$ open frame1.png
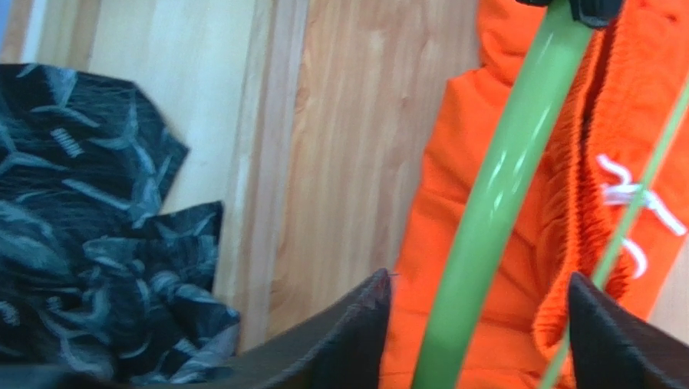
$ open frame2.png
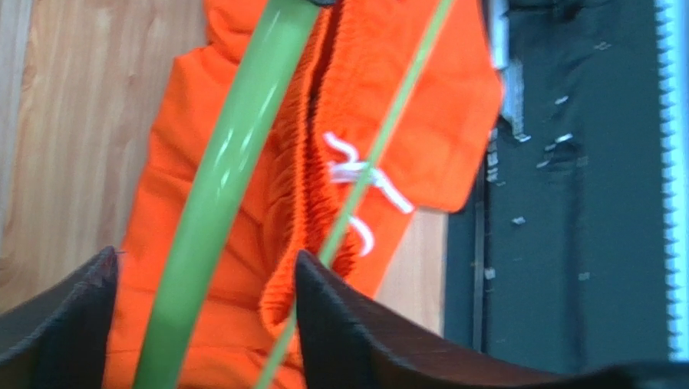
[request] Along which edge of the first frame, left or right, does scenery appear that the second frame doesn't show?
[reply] Left
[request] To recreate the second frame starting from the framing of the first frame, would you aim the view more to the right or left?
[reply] Right
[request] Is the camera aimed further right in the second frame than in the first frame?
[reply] Yes
